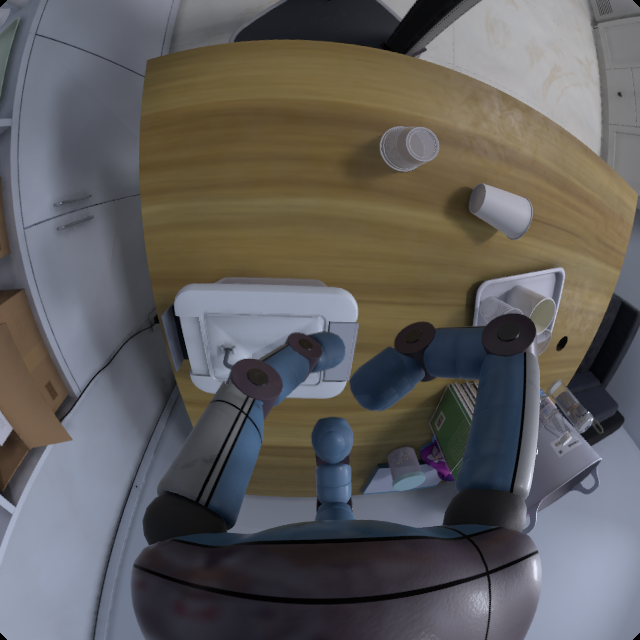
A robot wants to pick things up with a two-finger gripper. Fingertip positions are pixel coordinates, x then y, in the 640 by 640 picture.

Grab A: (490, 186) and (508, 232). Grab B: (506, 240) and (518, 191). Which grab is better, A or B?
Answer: B

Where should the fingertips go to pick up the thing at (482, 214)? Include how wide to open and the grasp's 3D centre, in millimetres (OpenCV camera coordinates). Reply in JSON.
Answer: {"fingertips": [[495, 235], [504, 184]], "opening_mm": 87, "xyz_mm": [283, -172, 333]}

